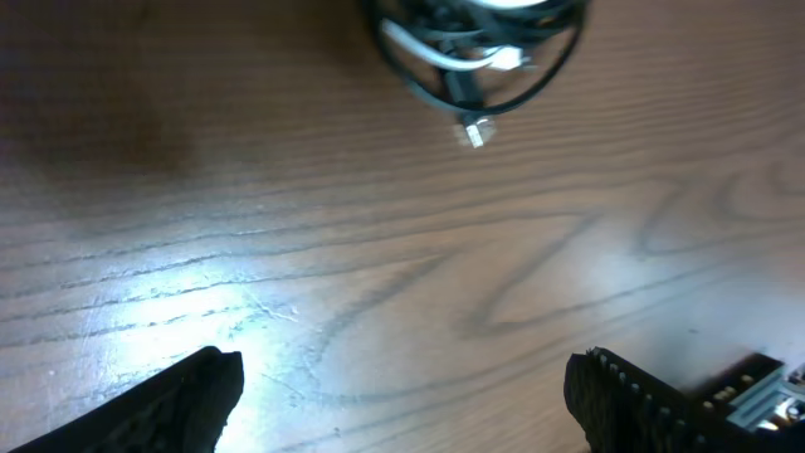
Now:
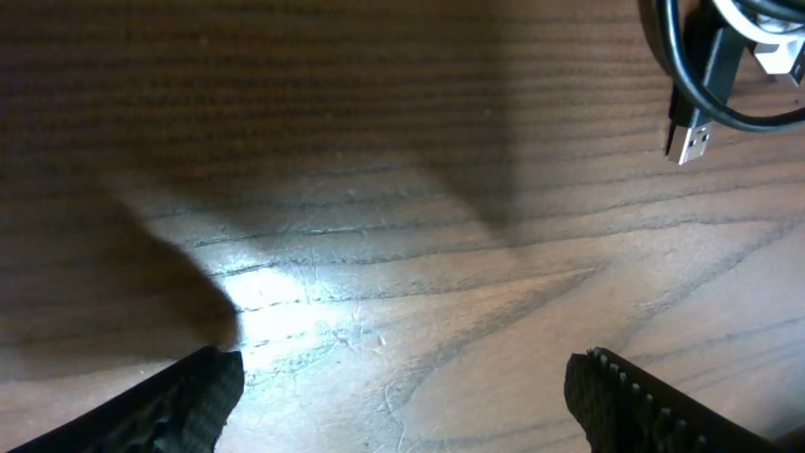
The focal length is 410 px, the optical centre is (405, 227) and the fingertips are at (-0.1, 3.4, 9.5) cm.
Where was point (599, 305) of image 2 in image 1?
[456, 282]
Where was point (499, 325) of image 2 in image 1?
[380, 298]
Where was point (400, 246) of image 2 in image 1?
[297, 241]
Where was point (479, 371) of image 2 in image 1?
[372, 336]
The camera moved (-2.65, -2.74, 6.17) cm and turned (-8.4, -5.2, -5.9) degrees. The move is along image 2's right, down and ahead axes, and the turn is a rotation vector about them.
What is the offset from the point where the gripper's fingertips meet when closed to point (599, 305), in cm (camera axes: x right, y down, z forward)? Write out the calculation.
Same point in image 1: (456, 282)
Lens distortion: small
Without the rotation = (456, 282) rotated by (8.4, 5.2, 5.9) degrees = (491, 229)
Parallax in x = 491 - 599 = -108 px
Pixels from centre = 491 - 405 = 86 px
Depth = (focal length * move right - pixels from centre * move ahead) / parallax = (410 * (-2.65) - 86 * 6.17) / (-108) = (-1086.5 - 530.62) / (-108) = -1617.12 / (-108) = 15.0 cm
Right of the camera = (x - centre x) * depth / focal length = (599 - 405) * 15.0 / 410 = 7.1 cm
Down from the camera = (y - centre y) * depth / focal length = (305 - 227) * 15.0 / 410 = 2.9 cm
Offset = (right, down, depth) - fingertips = (7.1, 2.9, 15.0) - (-0.1, 3.4, 9.5) = (7.2, -0.5, 5.5) cm
Is that point where the fingertips would close? no
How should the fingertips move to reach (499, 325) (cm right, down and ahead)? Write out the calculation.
Same point in image 1: (380, 298)
Lens distortion: small
Without the rotation = (380, 298) rotated by (8.4, 5.2, 5.9) degrees = (413, 236)
Parallax in y = 236 - 325 = -89 px
Pixels from centre = 236 - 227 = 9 px
Depth = (focal length * move down - pixels from centre * move ahead) / parallax = (410 * (-2.74) - 9 * 6.17) / (-89) = (-1123.4 - 55.53) / (-89) = -1178.93 / (-89) = 13.2 cm
Right of the camera = (x - centre x) * depth / focal length = (499 - 405) * 13.2 / 410 = 3.0 cm
Down from the camera = (y - centre y) * depth / focal length = (325 - 227) * 13.2 / 410 = 3.2 cm
Offset = (right, down, depth) - fingertips = (3.0, 3.2, 13.2) - (-0.1, 3.4, 9.5) = (3.1, -0.2, 3.7) cm
Is that point where the fingertips would close? no
